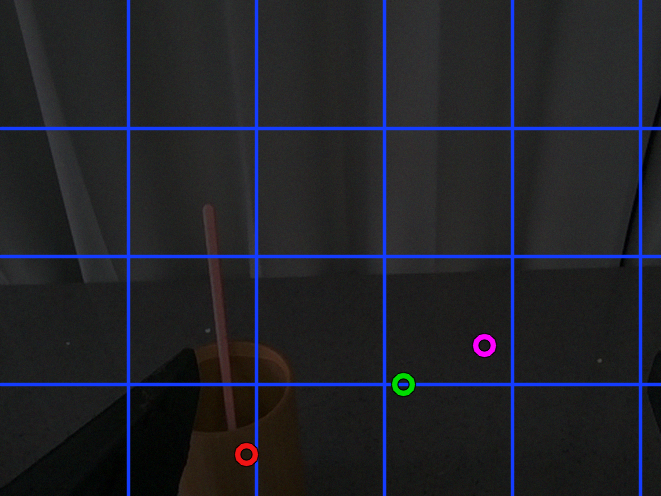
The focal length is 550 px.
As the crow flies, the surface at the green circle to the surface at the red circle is 22 cm.
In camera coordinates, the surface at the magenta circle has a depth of 54 cm.
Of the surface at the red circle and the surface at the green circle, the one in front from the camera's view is the surface at the red circle.
